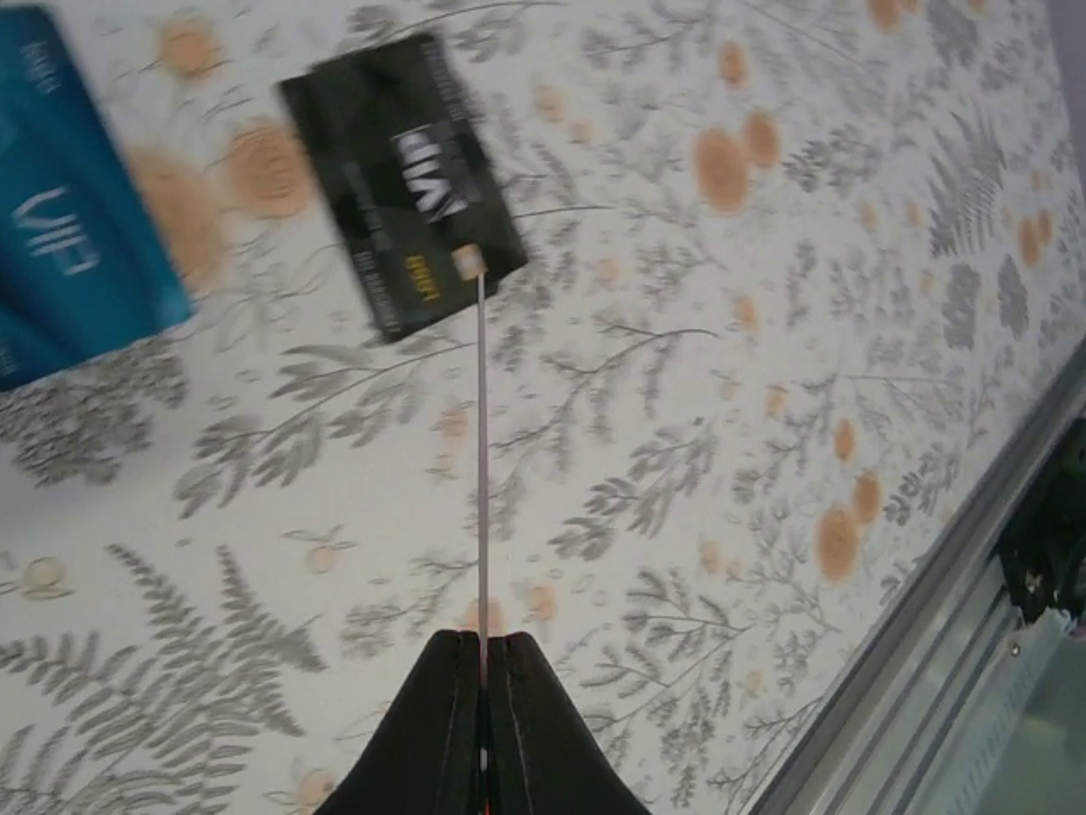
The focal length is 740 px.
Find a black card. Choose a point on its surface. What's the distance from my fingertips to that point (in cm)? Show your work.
Where the fingertips would meet: at (485, 671), depth ≈ 9.5 cm
Black card: at (375, 102), depth ≈ 23.7 cm
Ahead = object depth − fingertip depth = 23.7 − 9.5 = 14.2 cm
Right of the fingertips ≈ -3.3 cm
Down from the fingertips ≈ -13.2 cm
Distance = √(ahead² + right² + down²) = √(14.2² + (-3.3)² + (-13.2)²) = 19.7 cm
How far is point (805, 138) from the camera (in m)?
0.387
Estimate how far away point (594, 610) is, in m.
0.284
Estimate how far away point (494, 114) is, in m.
0.265
